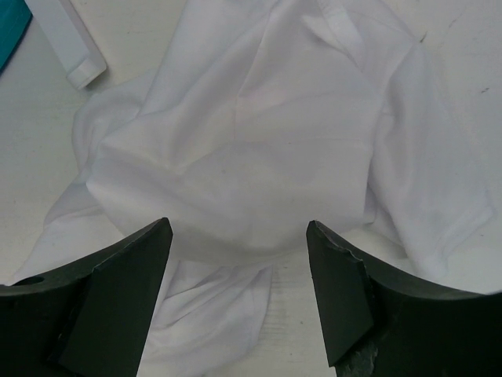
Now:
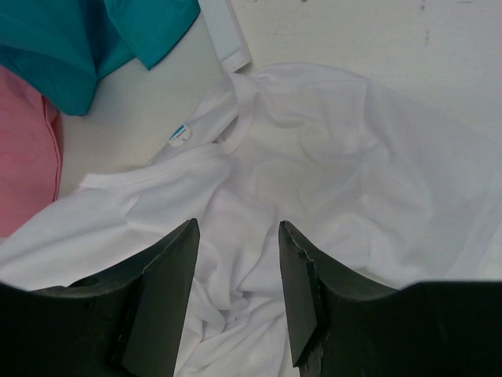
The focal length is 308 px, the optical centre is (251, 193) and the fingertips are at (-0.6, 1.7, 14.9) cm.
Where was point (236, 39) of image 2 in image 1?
[81, 43]
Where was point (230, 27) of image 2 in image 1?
[71, 30]
